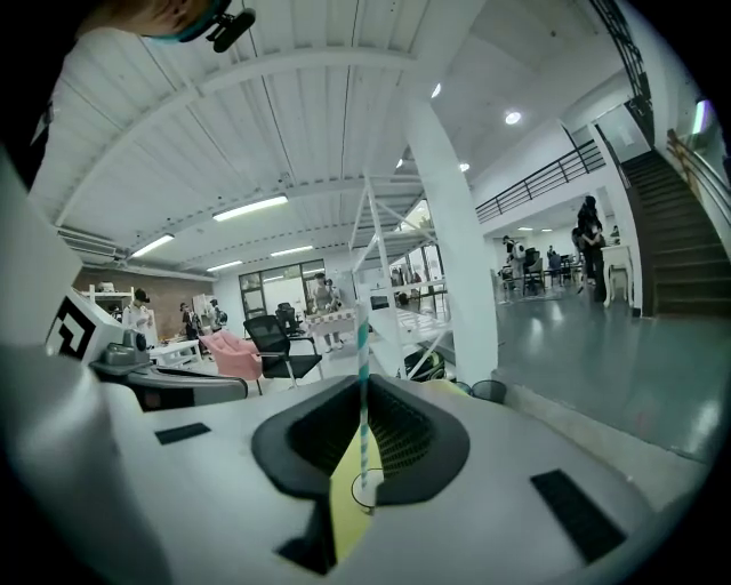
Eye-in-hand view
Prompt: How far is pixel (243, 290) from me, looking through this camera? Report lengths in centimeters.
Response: approx. 446.1 centimeters

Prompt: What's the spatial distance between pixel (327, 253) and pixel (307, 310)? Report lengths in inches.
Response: approx. 72.7 inches

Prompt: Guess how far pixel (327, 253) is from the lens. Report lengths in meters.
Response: approx. 5.239 meters

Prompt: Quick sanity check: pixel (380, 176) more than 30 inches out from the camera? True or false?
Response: true

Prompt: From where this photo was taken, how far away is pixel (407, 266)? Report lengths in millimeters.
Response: approx. 6307 millimeters

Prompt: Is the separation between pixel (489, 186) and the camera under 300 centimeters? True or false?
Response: false

